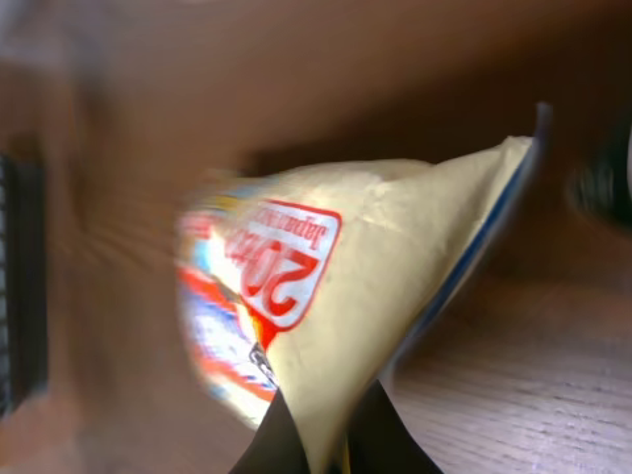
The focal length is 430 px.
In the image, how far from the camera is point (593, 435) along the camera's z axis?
4.69 inches

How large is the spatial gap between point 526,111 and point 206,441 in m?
0.270

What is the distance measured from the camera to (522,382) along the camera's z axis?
0.132 metres

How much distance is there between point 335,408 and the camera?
2.71 inches

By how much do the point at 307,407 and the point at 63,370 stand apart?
0.571m

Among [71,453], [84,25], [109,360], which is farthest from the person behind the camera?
[71,453]

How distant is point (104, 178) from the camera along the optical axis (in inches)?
14.42

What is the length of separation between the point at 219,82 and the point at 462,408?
197mm

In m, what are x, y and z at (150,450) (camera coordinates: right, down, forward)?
(-0.136, 0.177, 0.351)

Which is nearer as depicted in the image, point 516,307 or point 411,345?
point 516,307

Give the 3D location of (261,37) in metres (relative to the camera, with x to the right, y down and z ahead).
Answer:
(-0.026, -0.096, 0.204)

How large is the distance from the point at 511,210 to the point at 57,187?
49.1 centimetres

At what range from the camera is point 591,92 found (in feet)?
0.366

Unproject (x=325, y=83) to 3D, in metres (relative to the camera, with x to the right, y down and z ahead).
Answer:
(0.004, -0.064, 0.178)

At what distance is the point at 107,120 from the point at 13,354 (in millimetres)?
369

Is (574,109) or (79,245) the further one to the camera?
(79,245)

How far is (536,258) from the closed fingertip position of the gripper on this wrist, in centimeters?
7.7

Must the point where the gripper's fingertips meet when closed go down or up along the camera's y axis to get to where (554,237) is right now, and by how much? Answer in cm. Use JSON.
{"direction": "up", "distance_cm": 3.4}

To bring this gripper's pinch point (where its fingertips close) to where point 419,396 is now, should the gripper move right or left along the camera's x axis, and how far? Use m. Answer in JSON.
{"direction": "right", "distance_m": 0.039}

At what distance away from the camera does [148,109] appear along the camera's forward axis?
0.975ft

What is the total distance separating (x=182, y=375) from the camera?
0.297m

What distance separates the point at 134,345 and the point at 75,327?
0.554 ft

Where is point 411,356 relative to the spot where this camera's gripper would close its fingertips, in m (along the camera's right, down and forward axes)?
(0.036, 0.010, 0.066)

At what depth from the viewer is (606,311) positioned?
114 mm

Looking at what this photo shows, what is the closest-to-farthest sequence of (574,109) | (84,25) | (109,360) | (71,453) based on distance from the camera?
1. (574,109)
2. (84,25)
3. (109,360)
4. (71,453)

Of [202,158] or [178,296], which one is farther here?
[178,296]

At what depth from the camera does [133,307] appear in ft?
1.140
